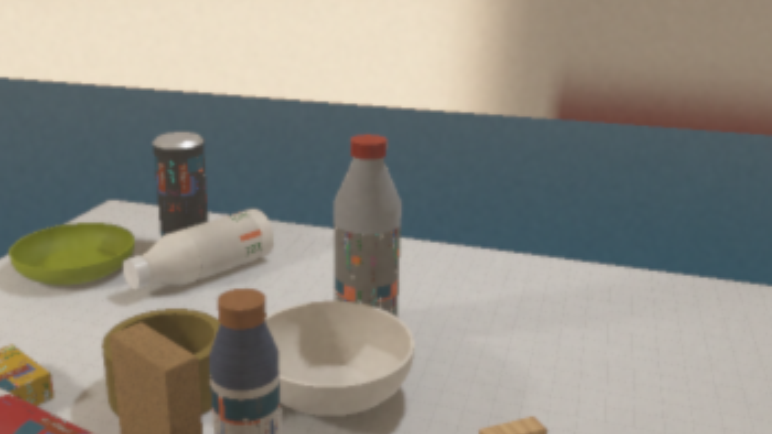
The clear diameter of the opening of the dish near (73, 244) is 122 millimetres.
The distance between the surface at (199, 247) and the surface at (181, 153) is 104 millimetres.
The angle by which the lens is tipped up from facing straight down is 69 deg.
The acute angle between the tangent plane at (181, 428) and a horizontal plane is 89 deg.
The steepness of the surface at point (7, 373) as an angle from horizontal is 0 deg.
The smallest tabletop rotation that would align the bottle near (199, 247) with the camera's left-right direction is 47 deg.
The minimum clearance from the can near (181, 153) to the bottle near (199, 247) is 8 millimetres.
